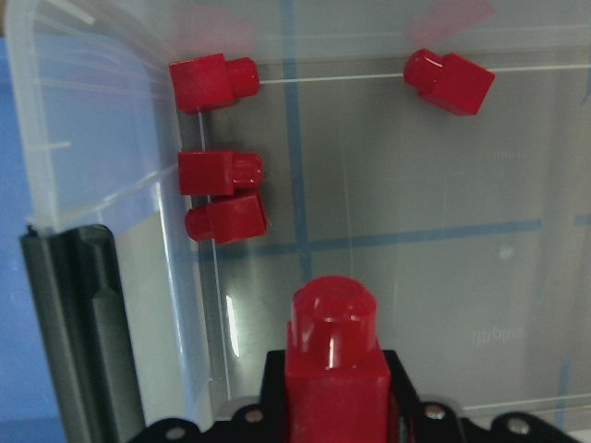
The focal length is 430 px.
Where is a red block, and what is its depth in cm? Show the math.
Pixel: (337, 373)
Endpoints: (285, 359), (384, 359)
Apparent span = 384 - 285 = 99 px
Physical span ≈ 3.2 cm
Distance from the camera = focal length * physical span / apparent span = 430 * 3.2 / 99 = 13.9 cm
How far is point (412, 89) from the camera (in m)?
0.33
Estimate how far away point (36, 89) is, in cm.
16.0
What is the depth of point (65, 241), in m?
0.17
